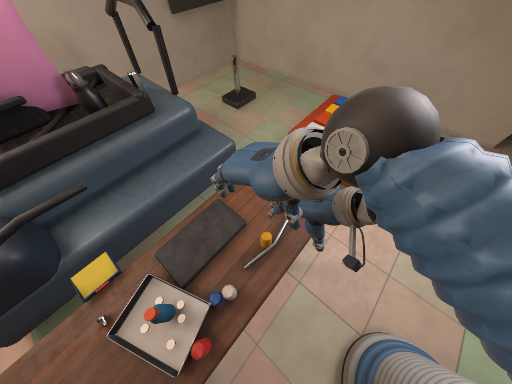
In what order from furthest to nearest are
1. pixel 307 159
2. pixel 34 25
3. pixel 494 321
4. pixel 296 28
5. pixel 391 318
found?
pixel 296 28 > pixel 34 25 > pixel 391 318 > pixel 307 159 > pixel 494 321

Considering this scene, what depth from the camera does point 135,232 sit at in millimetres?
1395

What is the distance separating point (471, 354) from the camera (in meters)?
1.148

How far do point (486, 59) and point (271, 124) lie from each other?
7.221 ft

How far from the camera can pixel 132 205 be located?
4.416 feet

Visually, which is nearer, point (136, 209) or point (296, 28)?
point (136, 209)

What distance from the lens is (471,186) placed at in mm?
96

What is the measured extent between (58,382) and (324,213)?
93.7 centimetres

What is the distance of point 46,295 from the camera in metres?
1.127

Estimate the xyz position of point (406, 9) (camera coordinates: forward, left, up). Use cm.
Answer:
(190.4, -158.2, 191.8)

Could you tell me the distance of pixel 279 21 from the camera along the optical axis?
279.0 cm

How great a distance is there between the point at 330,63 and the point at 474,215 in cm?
337.9

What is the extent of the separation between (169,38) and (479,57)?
12.224 feet

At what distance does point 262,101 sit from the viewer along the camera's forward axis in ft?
9.330

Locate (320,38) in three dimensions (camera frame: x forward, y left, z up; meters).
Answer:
(2.576, -0.917, 2.183)

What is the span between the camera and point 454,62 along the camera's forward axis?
6.287ft

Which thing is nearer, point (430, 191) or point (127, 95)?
point (430, 191)

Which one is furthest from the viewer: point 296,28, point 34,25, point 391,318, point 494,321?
point 296,28

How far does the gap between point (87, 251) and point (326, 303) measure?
1.680 m

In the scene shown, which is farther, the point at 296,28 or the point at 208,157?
the point at 296,28

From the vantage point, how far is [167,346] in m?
0.566

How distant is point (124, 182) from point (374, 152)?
5.812 ft

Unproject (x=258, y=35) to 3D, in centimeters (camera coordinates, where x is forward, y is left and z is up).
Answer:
(315.5, -4.4, 272.5)
